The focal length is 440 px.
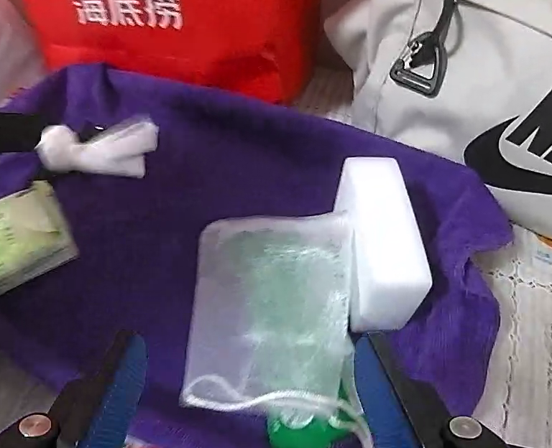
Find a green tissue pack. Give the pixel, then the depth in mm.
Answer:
(11, 242), 225 mm

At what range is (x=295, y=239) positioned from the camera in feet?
0.783

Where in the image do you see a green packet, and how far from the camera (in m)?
(306, 432), 0.191 m

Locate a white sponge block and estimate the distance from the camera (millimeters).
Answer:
[385,249], 200 millimeters

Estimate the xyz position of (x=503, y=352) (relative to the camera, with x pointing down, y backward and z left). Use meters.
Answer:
(0.072, -0.219, -0.129)

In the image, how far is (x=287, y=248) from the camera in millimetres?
237

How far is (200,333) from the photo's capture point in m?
0.223

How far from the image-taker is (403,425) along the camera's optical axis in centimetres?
7.8

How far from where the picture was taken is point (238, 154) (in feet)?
0.996

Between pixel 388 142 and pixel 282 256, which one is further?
pixel 388 142

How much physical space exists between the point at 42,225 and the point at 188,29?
160mm

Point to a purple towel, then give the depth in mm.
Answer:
(241, 141), 305 mm

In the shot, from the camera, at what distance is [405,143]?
0.268 m

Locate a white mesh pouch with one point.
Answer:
(270, 314)

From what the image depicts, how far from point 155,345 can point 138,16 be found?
8.75 inches

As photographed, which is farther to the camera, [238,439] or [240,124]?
[240,124]

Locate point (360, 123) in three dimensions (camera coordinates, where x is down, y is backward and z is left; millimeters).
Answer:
(-70, -300, -59)

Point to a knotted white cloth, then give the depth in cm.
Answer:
[98, 152], 28.3 cm

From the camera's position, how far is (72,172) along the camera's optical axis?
293mm

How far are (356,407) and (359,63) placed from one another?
0.230 metres

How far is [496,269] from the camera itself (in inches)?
9.98

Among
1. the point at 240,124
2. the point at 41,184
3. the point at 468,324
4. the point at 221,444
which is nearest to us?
the point at 221,444

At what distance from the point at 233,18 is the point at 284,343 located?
19.9cm
